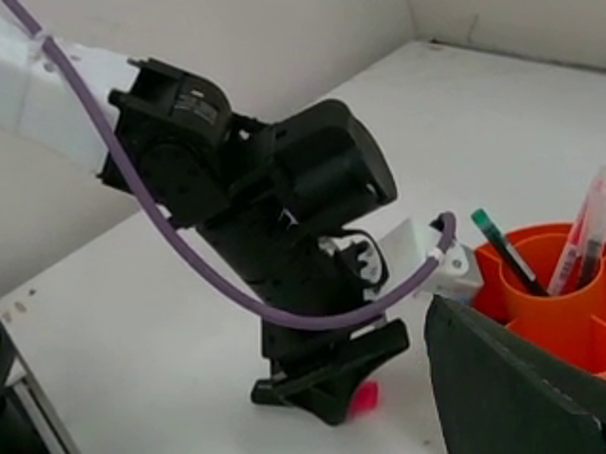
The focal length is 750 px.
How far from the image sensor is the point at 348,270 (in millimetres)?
476

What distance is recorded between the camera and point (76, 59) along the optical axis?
0.428m

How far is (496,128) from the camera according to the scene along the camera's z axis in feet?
2.823

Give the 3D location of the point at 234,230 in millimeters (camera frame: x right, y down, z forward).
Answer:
(-42, 2, 457)

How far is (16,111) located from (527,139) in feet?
1.871

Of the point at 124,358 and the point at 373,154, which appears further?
the point at 124,358

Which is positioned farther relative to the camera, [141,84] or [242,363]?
[242,363]

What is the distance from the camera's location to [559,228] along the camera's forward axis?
1.805 ft

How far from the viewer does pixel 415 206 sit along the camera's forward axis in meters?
0.785

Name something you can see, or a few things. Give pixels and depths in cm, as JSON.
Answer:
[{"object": "thin dark pen", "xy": [504, 251], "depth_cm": 49.4}, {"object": "pink pen", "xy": [582, 227], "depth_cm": 47.5}]

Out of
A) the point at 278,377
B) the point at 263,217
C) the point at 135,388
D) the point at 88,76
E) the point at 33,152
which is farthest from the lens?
the point at 33,152

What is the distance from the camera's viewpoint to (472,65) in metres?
0.999

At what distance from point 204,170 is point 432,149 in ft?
1.571

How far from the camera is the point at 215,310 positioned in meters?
0.736

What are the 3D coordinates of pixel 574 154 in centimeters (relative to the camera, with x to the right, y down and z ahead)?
(27.1, -7.3, 77.8)

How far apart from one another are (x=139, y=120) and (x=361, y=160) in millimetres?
128

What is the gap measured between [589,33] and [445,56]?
0.203m

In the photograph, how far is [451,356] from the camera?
13.5 centimetres
